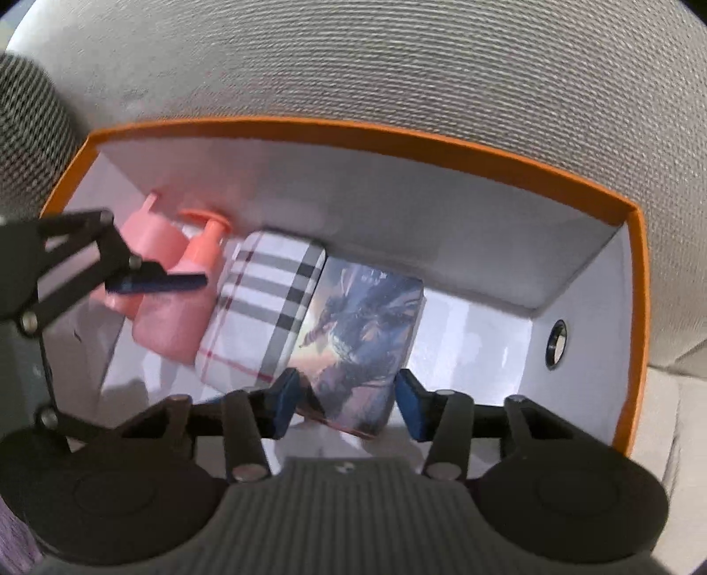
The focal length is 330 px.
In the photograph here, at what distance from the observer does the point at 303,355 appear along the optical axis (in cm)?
16.2

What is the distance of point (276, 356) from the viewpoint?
0.166m

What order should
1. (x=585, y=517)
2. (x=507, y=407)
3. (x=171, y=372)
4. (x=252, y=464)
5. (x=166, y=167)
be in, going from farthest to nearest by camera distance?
(x=171, y=372) → (x=166, y=167) → (x=507, y=407) → (x=252, y=464) → (x=585, y=517)

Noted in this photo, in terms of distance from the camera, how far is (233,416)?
0.260 feet

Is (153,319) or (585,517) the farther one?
(153,319)

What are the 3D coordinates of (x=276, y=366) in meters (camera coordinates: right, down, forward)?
(-0.034, 0.033, 0.165)

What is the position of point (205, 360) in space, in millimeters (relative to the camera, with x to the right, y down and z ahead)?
(-76, 33, 172)

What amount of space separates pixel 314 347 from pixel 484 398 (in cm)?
8.7

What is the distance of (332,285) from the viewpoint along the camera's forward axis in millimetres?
169

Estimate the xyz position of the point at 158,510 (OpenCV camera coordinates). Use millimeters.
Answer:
(-32, 36, 43)

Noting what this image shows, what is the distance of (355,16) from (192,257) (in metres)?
0.146

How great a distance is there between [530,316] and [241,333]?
0.496 feet

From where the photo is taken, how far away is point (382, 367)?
0.150 m

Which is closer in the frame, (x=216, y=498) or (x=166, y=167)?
(x=216, y=498)

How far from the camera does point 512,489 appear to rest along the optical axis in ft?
0.162

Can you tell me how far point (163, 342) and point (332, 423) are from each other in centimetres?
9.9

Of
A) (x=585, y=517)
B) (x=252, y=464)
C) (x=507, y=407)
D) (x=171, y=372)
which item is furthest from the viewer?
(x=171, y=372)

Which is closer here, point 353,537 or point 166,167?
point 353,537

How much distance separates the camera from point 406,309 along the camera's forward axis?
0.510 feet

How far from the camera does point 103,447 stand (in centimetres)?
5.5

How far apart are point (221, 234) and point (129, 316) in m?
0.073

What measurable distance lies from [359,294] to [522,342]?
8.7 centimetres

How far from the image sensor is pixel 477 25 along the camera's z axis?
7.1 centimetres
